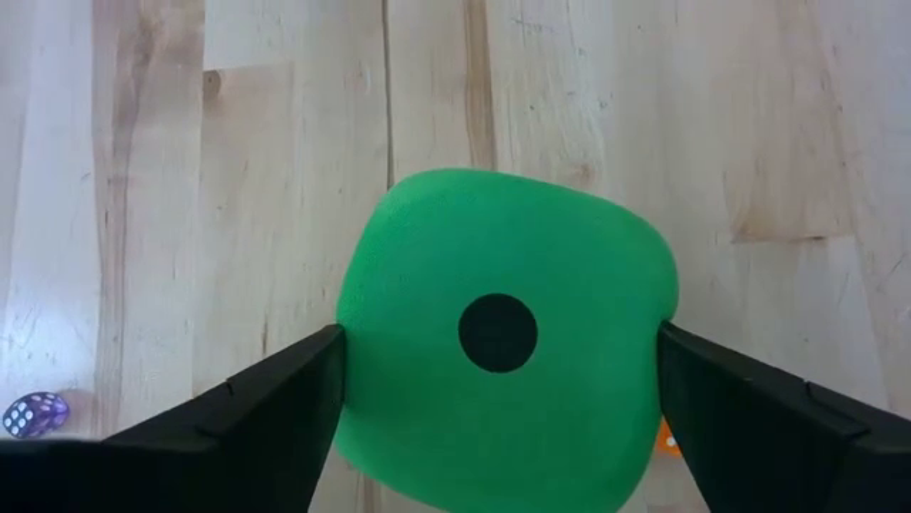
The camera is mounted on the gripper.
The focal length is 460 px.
How do I reposition the tool tip sideways and up or down so it's aimed at the tiny purple die at [36, 413]? Left: 7.0 in and down: 2.5 in.
Compute the distance between the fingertips and the bright green die at [507, 301]. Around 0.6 in.
What distance along the pointing axis separates the jaws from the tiny purple die at [36, 413]? Around 2.0 in.
